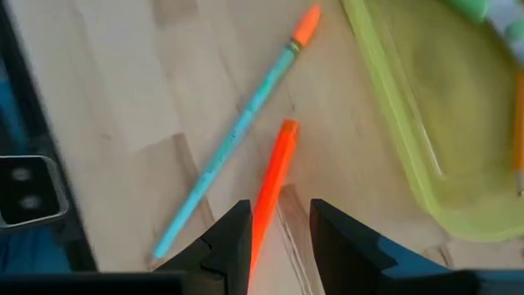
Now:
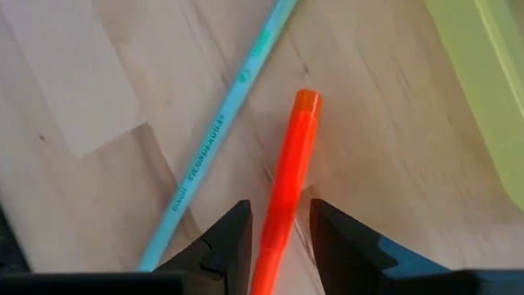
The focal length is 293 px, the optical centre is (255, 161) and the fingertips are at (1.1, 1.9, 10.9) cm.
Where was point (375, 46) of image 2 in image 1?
[338, 95]
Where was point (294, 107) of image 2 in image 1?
[283, 131]
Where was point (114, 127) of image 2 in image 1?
[160, 133]
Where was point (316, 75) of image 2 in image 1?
[299, 111]
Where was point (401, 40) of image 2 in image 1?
[355, 93]
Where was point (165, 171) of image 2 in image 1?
[192, 167]
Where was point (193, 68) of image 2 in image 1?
[217, 99]
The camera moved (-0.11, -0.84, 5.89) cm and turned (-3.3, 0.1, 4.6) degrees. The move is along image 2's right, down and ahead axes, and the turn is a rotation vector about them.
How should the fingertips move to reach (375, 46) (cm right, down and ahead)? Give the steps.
Match in image 1: (338, 95)
Lens distortion: small
Without the rotation = (338, 95) rotated by (3.3, -0.1, -4.6) degrees = (332, 70)
Disparity in x = 332 − 375 = -43 px
Pixels from centre = 332 − 255 = 77 px
Depth = (focal length × move right − pixels from centre × move ahead) / disparity = (293 × (-0.11) − 77 × 5.89) / (-43) = (-32.23 − 453.53) / (-43) = -485.76 / (-43) = 11.3 cm
Right of the camera = (x − centre x) × depth / focal length = (375 − 255) × 11.3 / 293 = 4.6 cm
Down from the camera = (y − centre y) × depth / focal length = (46 − 161) × 11.3 / 293 = -4.4 cm
Offset = (right, down, depth) − fingertips = (4.6, -4.4, 11.3) − (1.1, 1.9, 10.9) = (3.5, -6.3, 0.4) cm
Would the fingertips close on that exact spot? no
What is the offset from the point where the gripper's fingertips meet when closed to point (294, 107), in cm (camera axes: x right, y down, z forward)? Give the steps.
Match in image 1: (283, 131)
Lens distortion: small, but the parallax is too slight for a reliable depth
Depth by eye ≈ 11.2 cm
Right of the camera = (x − centre x) × depth / focal length = (294 − 255) × 11.2 / 293 = 1.5 cm
Down from the camera = (y − centre y) × depth / focal length = (107 − 161) × 11.2 / 293 = -2.1 cm
Offset = (right, down, depth) − fingertips = (1.5, -2.1, 11.2) − (1.1, 1.9, 10.9) = (0.4, -4.0, 0.3) cm
Would the fingertips close on that exact spot? no
